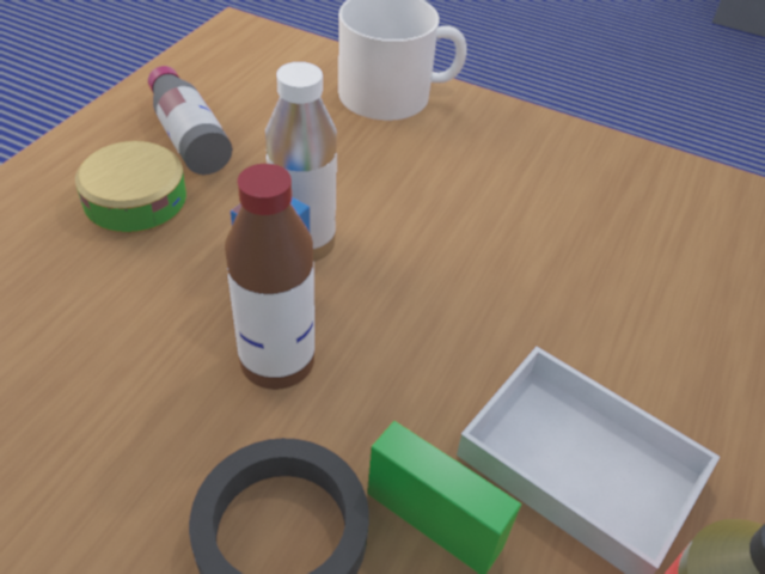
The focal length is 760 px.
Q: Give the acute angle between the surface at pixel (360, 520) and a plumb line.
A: 90 deg
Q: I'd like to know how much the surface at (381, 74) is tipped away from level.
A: 90 deg
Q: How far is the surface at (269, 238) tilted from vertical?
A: 23 deg
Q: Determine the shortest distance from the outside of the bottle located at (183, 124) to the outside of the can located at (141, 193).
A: 0.7 centimeters
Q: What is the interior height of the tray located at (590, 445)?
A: 2.3 centimeters
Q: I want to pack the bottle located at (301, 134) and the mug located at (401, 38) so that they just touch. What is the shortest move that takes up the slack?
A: 16.1 centimeters
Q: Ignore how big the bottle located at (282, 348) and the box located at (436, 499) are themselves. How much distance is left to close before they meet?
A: 8.9 centimeters
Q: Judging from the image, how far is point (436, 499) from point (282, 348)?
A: 14.2 centimeters
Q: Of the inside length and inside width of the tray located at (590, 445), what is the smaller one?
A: 8.7 centimeters
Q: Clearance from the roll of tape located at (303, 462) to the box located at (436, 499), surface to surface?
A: 0.6 centimeters
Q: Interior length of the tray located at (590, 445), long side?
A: 12.8 centimeters
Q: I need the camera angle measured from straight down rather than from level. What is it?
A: 43 deg
